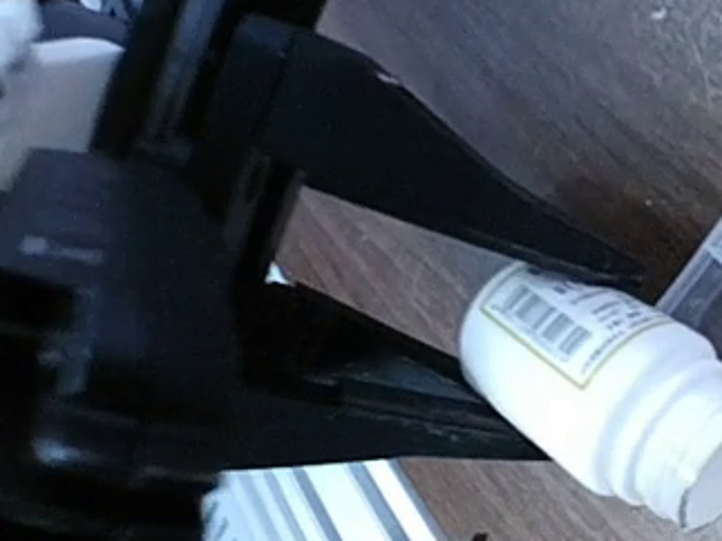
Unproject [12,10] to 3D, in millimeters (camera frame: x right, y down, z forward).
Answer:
(-40, -27, 75)

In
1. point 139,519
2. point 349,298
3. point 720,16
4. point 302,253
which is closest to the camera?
point 139,519

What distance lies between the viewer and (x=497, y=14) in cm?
21.8

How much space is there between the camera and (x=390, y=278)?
24.7 centimetres

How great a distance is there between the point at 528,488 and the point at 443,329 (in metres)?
0.06

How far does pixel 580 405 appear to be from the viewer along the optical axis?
119mm

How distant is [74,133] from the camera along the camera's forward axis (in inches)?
4.37

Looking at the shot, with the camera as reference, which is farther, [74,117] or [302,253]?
[302,253]

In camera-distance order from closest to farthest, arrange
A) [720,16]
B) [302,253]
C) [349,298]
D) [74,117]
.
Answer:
[74,117], [720,16], [349,298], [302,253]

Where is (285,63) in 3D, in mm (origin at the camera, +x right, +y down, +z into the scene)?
(-12, -31, 113)

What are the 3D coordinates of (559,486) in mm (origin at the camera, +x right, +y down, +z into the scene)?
(49, 56, 185)

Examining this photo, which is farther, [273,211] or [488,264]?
[488,264]

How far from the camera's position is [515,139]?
0.680ft

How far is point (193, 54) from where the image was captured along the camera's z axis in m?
0.12

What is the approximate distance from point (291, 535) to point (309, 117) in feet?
0.68

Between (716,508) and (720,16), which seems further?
(720,16)

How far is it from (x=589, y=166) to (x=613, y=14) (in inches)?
1.62

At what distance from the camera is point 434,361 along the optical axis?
16.7 centimetres

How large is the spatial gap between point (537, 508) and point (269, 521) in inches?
5.31

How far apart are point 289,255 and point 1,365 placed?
0.25 metres

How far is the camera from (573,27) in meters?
0.19

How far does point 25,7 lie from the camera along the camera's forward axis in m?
0.08

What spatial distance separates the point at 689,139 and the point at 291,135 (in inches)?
3.89
